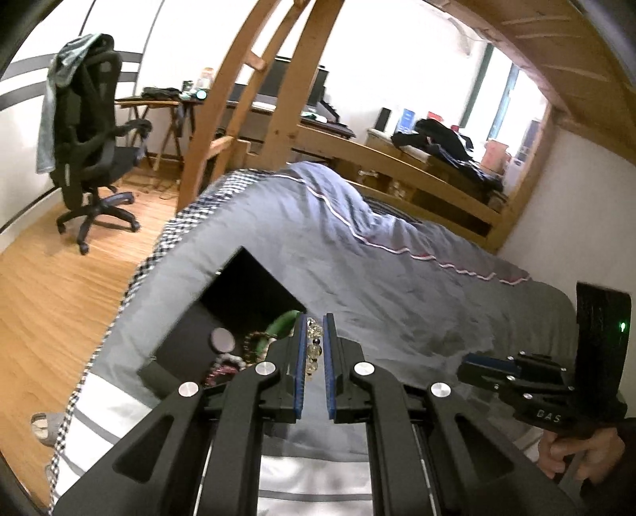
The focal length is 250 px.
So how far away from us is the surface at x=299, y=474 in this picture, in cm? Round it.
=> The depth is 18 centimetres.
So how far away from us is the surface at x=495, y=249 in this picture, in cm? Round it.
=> The depth is 101 centimetres.
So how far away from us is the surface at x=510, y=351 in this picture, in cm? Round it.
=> The depth is 41 centimetres.
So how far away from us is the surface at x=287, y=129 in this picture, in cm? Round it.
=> The depth is 72 centimetres.
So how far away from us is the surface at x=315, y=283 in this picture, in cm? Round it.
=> The depth is 40 centimetres.
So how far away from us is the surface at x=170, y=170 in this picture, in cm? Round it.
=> The depth is 180 centimetres.
